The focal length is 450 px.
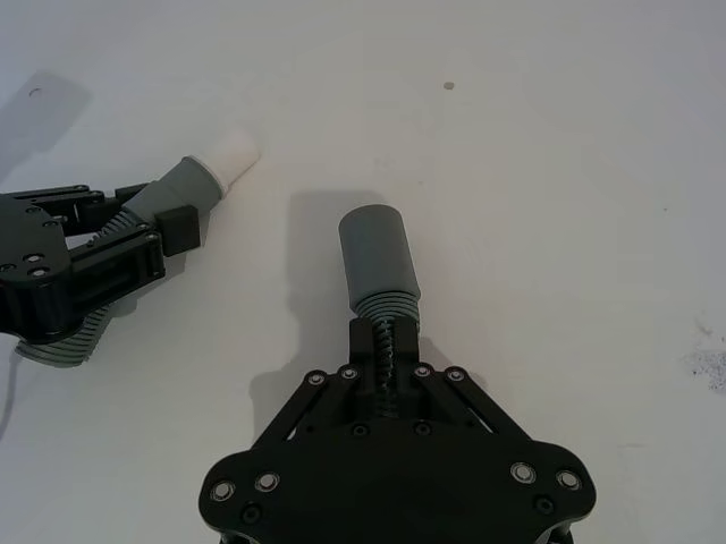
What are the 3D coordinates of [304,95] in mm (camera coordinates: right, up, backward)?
(-32, 94, -238)

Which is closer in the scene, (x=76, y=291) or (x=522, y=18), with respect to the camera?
(x=76, y=291)

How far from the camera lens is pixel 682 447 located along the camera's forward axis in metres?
0.164

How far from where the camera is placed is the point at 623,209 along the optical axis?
19.7 cm

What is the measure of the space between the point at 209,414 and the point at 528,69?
0.223 m

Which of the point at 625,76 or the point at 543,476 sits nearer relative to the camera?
the point at 543,476

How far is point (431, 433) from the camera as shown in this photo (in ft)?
0.378

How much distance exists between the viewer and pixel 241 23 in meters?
0.264

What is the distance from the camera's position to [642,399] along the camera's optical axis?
0.560 ft

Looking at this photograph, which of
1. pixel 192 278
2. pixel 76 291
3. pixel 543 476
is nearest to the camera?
pixel 543 476

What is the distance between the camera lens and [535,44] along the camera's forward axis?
22.9 cm

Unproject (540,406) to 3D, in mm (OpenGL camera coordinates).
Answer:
(69, -53, -174)

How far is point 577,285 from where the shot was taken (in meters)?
0.188

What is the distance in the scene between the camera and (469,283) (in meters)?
0.192

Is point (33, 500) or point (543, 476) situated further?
point (33, 500)

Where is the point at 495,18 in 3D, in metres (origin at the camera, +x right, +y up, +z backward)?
(0.070, 0.137, -0.238)

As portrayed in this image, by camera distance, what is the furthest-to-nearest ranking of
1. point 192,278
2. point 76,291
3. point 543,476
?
point 192,278 → point 76,291 → point 543,476

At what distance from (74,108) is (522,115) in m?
0.249

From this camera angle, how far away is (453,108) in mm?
221

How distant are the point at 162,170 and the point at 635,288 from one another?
0.767ft

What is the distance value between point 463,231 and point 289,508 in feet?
0.449

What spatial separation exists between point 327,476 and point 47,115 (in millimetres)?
271
